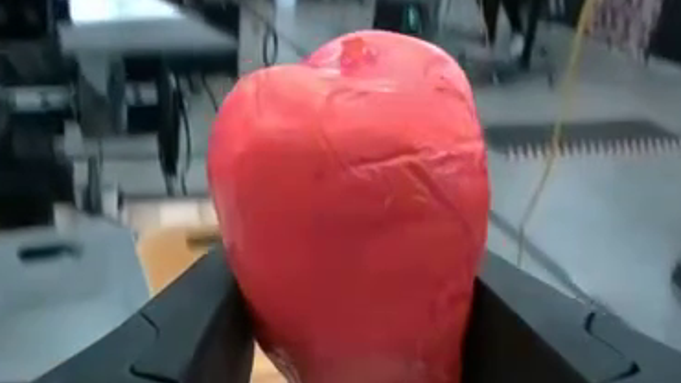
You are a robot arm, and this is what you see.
[INFO] the spot at x=667, y=317 depth value (m): 2.3
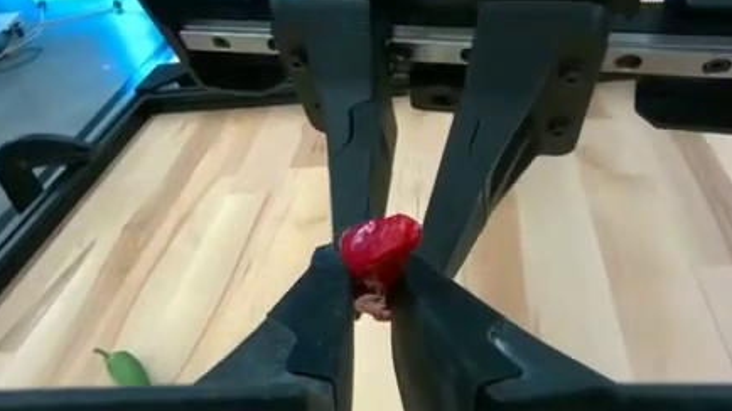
[INFO] the spot at x=112, y=245 depth value (m): 0.4
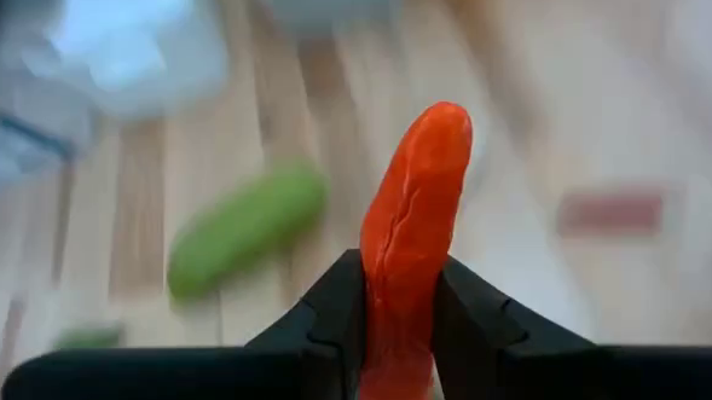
[INFO] the spot at x=598, y=273 depth value (m): 0.2
